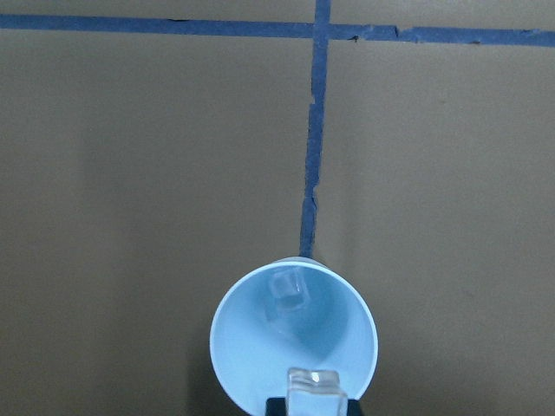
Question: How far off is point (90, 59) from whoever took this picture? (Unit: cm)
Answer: 27.0 cm.

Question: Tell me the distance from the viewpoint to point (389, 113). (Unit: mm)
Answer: 258 mm.

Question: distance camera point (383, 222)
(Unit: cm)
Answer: 26.0 cm.

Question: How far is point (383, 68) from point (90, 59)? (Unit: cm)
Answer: 19.5 cm.

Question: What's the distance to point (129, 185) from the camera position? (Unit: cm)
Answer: 27.1 cm.

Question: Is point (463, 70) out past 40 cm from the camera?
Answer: Nope.

